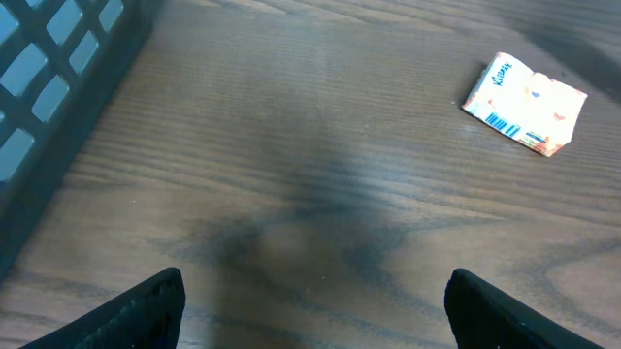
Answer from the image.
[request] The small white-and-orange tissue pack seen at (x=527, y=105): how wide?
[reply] 2.0 inches
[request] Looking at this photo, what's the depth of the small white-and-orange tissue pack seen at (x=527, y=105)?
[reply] 8.7 inches
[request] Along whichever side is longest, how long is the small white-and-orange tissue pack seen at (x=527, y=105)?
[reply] 3.0 inches
